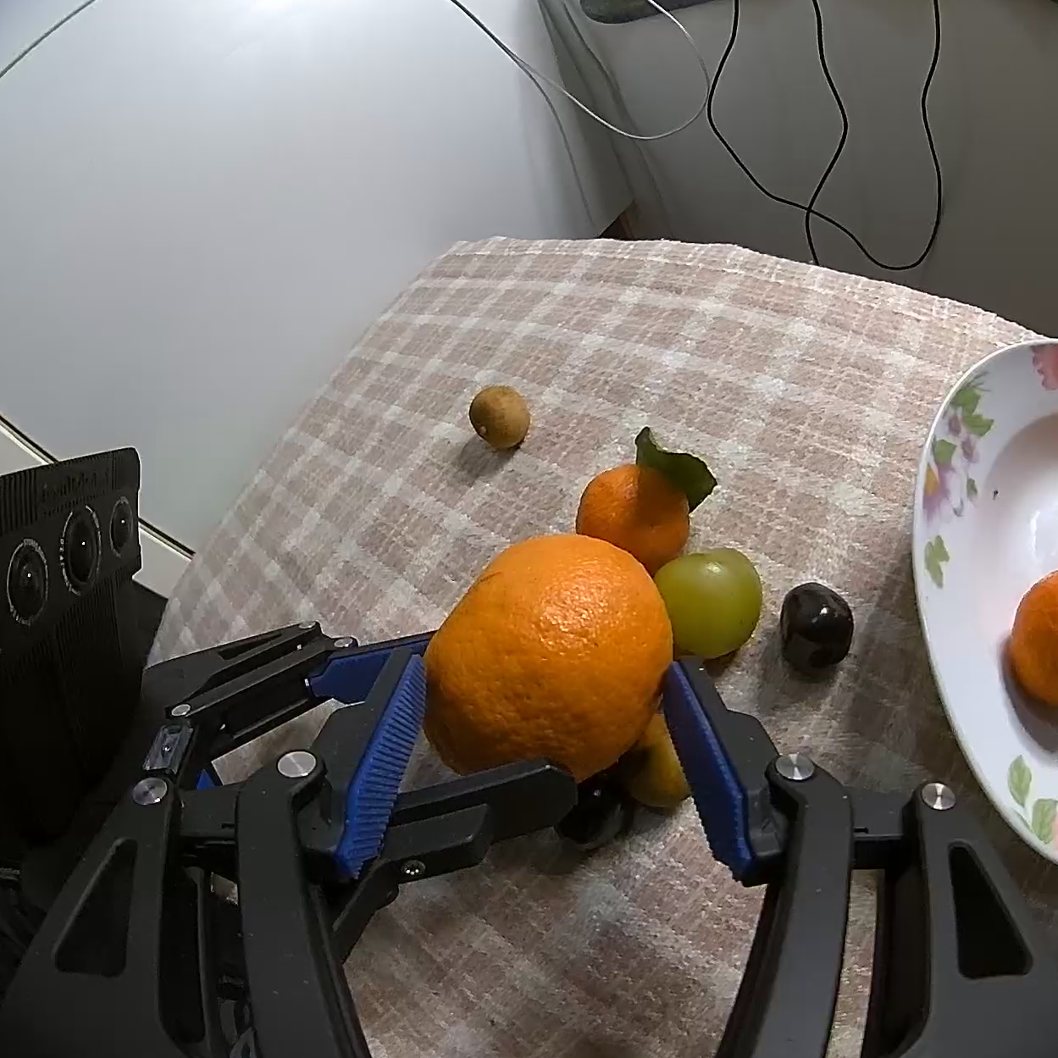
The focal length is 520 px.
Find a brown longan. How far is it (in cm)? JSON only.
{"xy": [500, 417], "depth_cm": 22.5}
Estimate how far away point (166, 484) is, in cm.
31.4
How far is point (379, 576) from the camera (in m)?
0.23
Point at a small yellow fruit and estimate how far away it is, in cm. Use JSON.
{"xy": [659, 772], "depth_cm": 12.6}
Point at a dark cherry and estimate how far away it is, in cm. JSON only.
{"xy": [816, 628], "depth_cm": 12.8}
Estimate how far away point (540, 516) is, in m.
0.21
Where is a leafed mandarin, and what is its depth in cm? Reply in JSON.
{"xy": [634, 514], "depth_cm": 15.7}
